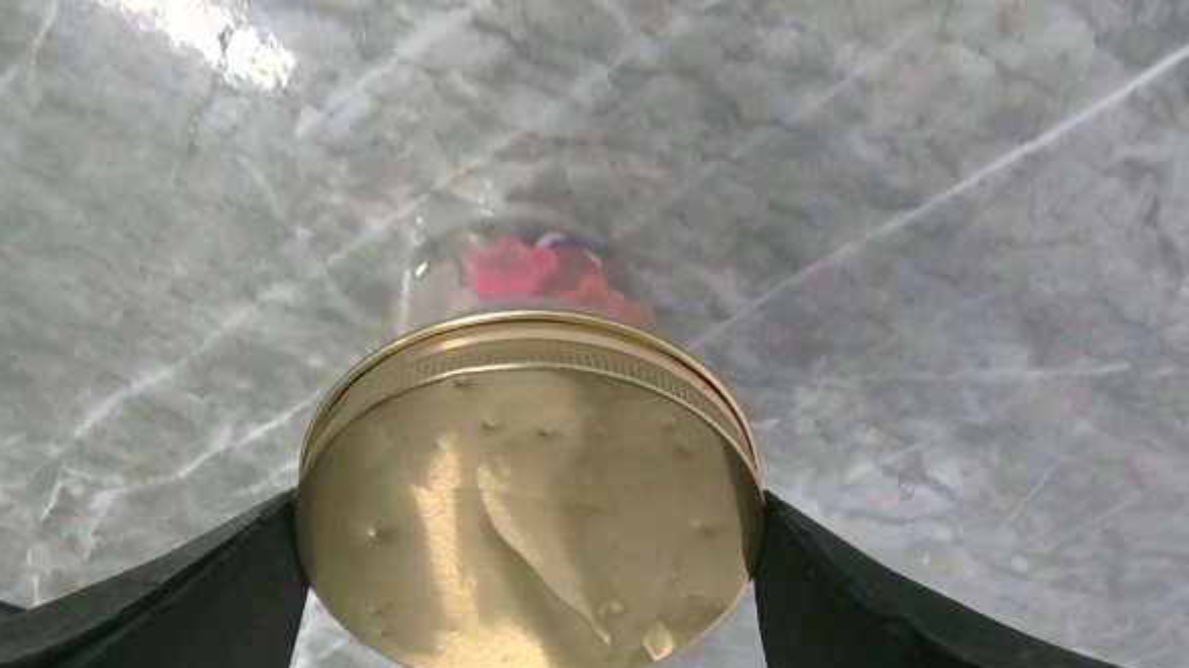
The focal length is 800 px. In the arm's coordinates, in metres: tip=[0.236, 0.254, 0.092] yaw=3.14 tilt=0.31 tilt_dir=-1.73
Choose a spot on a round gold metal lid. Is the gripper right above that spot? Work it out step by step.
Round gold metal lid: pixel (531, 499)
Where the gripper would land: (530, 514)
Offset right in the picture ≈ 0.001 m
Offset up in the picture ≈ 0.015 m
Picture right, in the arm's axes = (cos(yaw), sin(yaw)) = (cos(3.14), sin(3.14)) = (-1.000, 0.002)
Picture up, in the arm's axes = (-sin(yaw), cos(yaw)) = (-0.002, -1.000)
Move = offset right × picture right + offset up × picture up = 0.001 × (-1.000, 0.002) + 0.015 × (-0.002, -1.000) = (-0.001, -0.015) m
New position = tip + move = (0.236, 0.254) + (-0.001, -0.015) = (0.235, 0.239) m
Distance to move = √((-0.001)² + (-0.015)²) = 0.015 m
Lined up (within 0.02 m)? 0.015 < 0.02, so yes
